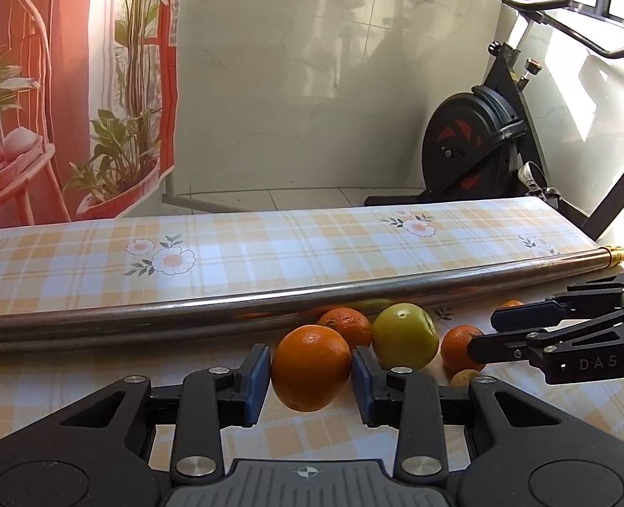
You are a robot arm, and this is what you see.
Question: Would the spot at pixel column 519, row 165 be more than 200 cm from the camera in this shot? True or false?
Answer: False

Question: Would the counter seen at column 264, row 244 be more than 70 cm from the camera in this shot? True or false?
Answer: False

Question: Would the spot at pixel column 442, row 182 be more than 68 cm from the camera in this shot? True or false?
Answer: True

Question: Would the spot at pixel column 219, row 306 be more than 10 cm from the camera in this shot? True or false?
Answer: True

